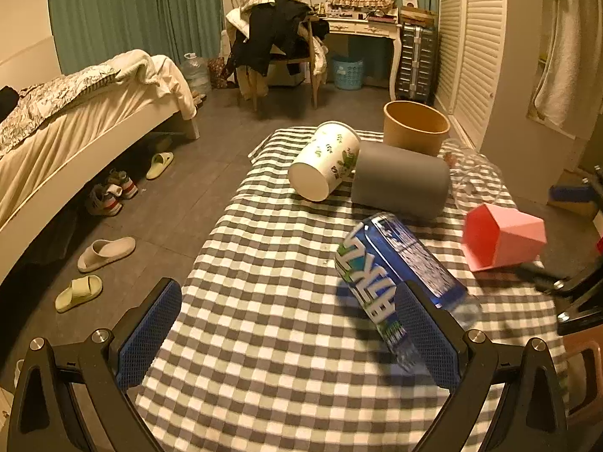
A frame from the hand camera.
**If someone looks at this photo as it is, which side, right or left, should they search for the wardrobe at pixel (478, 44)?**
right

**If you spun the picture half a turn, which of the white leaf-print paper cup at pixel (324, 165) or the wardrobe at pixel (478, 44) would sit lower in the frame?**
the wardrobe

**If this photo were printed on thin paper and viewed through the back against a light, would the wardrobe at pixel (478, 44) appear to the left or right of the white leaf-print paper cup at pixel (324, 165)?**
left

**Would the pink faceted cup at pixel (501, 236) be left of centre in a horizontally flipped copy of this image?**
yes

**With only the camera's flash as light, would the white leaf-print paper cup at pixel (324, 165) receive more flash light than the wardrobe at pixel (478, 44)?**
yes

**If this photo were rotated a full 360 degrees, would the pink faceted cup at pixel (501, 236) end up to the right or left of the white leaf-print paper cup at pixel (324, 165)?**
right

